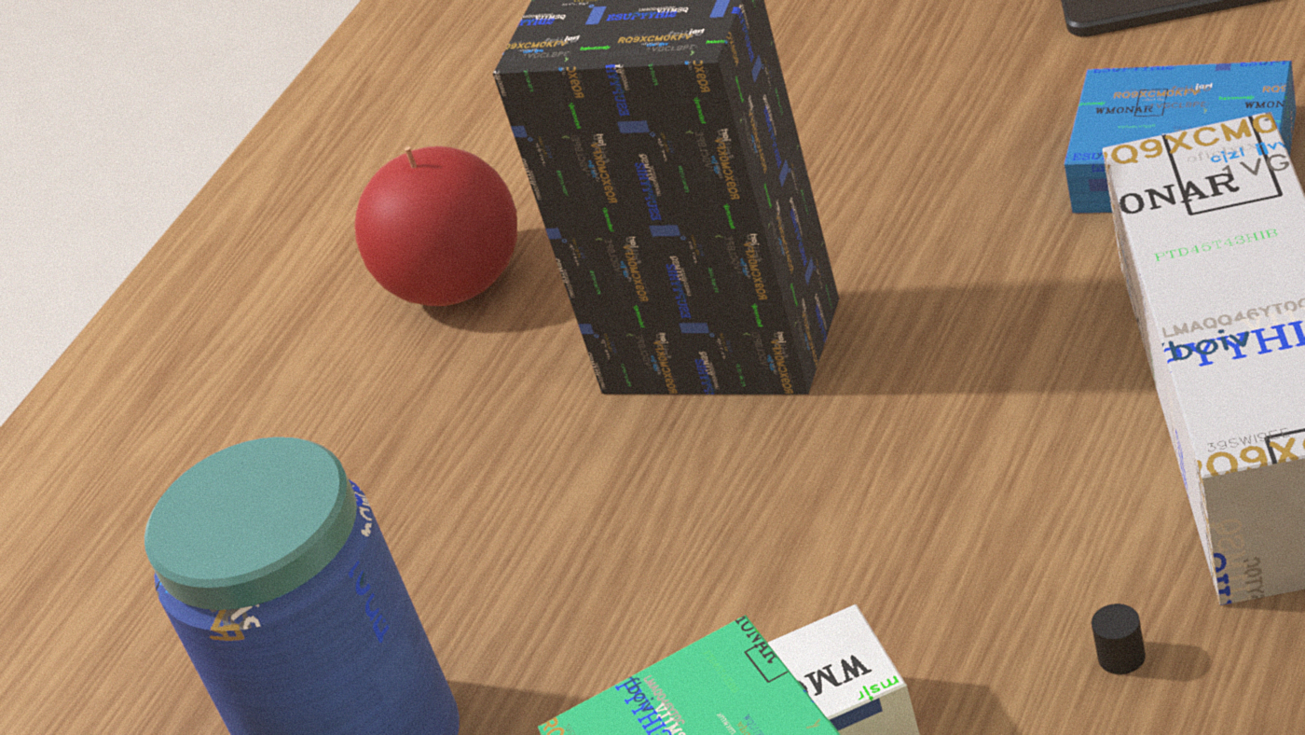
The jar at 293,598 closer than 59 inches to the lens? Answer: Yes.
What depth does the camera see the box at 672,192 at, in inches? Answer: 38.5
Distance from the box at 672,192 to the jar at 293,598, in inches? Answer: 9.5
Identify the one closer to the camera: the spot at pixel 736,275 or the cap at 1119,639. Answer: cap at 1119,639
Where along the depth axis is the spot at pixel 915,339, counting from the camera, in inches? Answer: 41.1
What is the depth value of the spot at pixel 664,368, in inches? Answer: 41.2
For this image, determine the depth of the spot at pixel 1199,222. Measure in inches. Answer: 37.6
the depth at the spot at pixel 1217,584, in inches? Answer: 34.8
